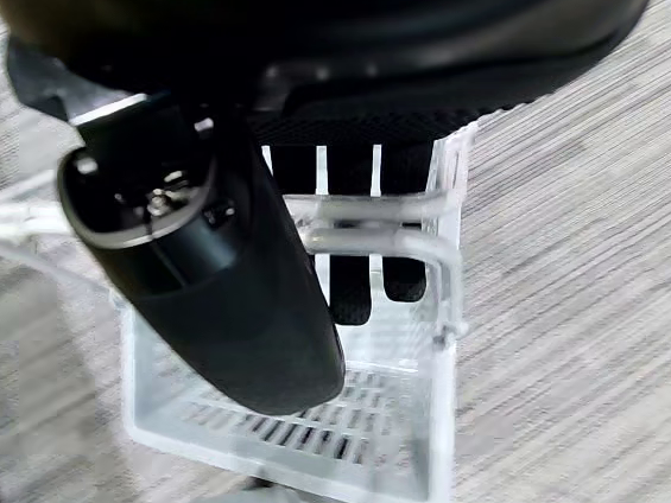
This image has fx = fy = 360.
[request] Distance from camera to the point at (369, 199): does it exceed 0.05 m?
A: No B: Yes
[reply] B: Yes
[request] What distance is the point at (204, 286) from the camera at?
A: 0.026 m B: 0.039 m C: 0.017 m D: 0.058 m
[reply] D: 0.058 m
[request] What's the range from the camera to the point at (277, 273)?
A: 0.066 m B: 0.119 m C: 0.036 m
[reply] A: 0.066 m
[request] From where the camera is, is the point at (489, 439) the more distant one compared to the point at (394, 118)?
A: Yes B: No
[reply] A: Yes
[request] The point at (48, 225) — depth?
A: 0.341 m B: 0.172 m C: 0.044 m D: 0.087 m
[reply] B: 0.172 m
